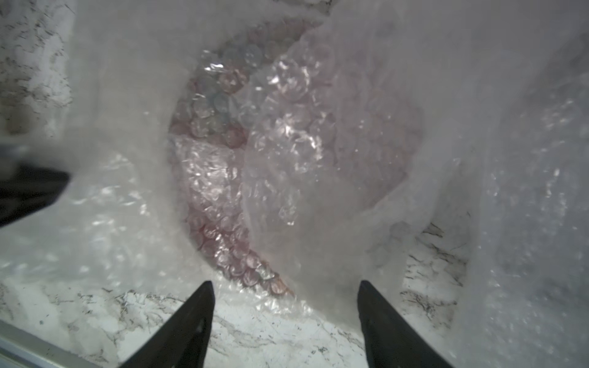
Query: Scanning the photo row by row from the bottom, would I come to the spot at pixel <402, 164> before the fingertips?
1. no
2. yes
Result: 1. no
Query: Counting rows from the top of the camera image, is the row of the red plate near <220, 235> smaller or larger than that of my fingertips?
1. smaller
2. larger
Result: 1. smaller
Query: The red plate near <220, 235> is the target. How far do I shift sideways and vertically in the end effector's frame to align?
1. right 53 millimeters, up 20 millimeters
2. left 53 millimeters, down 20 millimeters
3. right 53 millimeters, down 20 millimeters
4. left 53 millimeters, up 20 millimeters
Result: 2. left 53 millimeters, down 20 millimeters
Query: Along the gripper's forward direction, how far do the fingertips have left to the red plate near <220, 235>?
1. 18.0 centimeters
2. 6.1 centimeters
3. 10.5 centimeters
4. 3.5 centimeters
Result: 2. 6.1 centimeters
